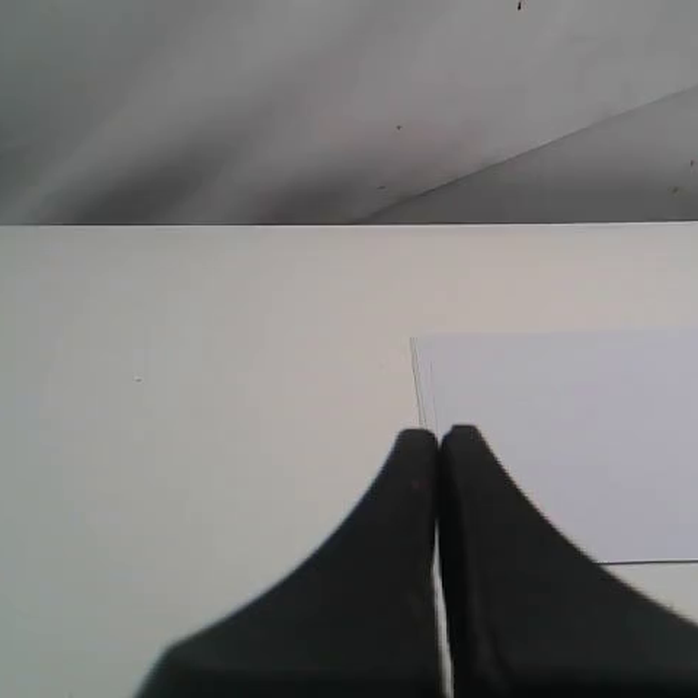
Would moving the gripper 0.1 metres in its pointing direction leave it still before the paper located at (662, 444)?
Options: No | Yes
Yes
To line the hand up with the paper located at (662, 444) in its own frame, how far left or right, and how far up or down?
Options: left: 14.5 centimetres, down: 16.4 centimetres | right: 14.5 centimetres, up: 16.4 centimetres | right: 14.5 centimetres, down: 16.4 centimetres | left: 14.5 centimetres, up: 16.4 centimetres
right: 14.5 centimetres, down: 16.4 centimetres
